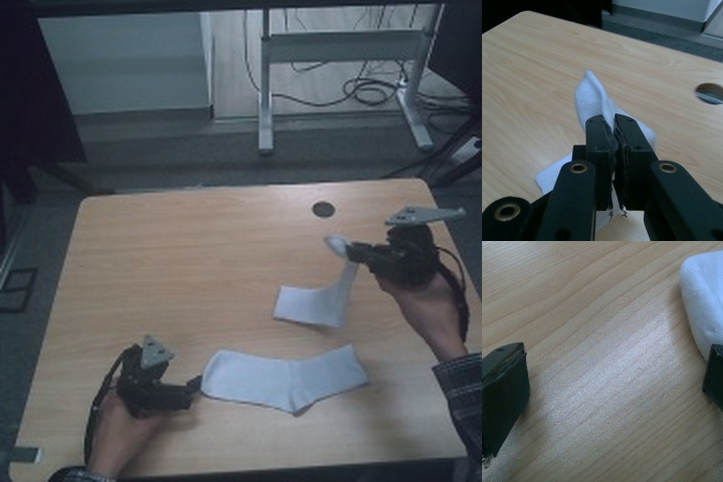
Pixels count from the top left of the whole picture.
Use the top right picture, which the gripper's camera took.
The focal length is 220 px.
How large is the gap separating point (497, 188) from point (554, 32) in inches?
15.07

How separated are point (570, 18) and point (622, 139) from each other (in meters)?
1.51

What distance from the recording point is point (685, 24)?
155.3 cm

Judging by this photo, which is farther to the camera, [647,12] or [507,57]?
[647,12]

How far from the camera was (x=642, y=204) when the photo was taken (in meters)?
0.08

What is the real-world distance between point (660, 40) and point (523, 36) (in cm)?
120.7

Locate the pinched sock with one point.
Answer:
[591, 98]

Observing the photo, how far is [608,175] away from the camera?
78 millimetres

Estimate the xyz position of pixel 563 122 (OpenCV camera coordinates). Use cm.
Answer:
(-6.0, 0.4, 33.7)

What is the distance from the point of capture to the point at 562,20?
0.55m

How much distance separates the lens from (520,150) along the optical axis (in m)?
0.31

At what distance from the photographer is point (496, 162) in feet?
0.98

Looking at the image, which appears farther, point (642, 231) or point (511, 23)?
point (511, 23)

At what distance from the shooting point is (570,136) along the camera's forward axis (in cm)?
32.1

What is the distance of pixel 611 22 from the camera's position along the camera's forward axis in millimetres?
1727

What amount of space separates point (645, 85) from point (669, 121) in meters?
0.08

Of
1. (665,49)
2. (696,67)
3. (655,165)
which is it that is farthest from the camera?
(665,49)

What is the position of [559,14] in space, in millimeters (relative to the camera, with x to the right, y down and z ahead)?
(-280, -693, 1409)
